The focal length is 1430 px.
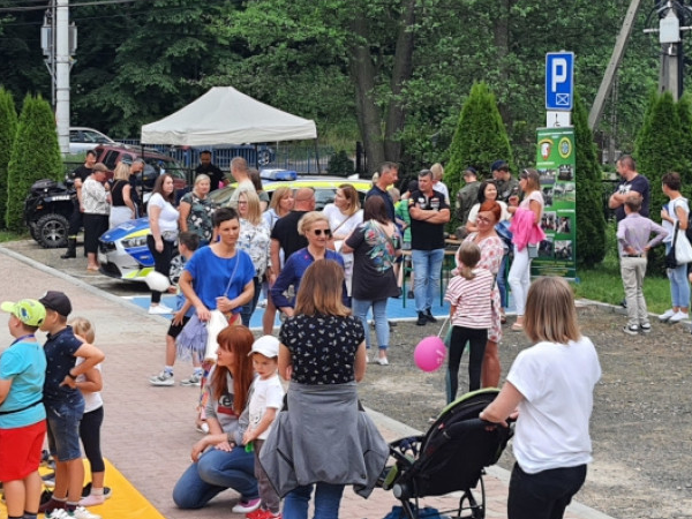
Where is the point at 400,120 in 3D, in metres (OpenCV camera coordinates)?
(1.72, -4.37, 45.07)

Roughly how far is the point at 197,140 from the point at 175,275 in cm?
1057

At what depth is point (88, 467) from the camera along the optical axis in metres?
9.83

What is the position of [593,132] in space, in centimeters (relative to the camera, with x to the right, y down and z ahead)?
(438, -225, 2533)

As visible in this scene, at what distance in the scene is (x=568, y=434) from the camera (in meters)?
6.28

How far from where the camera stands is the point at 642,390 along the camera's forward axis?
43.3ft

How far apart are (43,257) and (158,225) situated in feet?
20.6

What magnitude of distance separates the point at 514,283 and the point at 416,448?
28.5 feet

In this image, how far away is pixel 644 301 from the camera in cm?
1662

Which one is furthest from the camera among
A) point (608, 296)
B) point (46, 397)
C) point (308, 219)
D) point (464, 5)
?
point (464, 5)

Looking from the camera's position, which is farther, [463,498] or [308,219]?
[308,219]

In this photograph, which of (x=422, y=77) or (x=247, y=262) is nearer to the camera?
(x=247, y=262)

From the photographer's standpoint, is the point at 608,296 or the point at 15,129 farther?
the point at 15,129

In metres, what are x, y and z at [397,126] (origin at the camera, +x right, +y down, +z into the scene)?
(1.61, -4.18, 44.94)

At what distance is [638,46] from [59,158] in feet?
64.1

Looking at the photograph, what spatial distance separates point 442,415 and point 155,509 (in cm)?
267

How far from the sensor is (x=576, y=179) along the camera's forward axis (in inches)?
879

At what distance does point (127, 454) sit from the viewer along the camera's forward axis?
10.4 metres

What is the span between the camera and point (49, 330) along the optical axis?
8.21m

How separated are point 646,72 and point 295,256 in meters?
30.4

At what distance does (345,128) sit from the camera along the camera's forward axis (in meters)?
56.5

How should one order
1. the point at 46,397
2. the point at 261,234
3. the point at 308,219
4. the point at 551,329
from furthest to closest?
the point at 261,234 → the point at 308,219 → the point at 46,397 → the point at 551,329

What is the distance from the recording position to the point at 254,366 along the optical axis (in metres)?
8.43
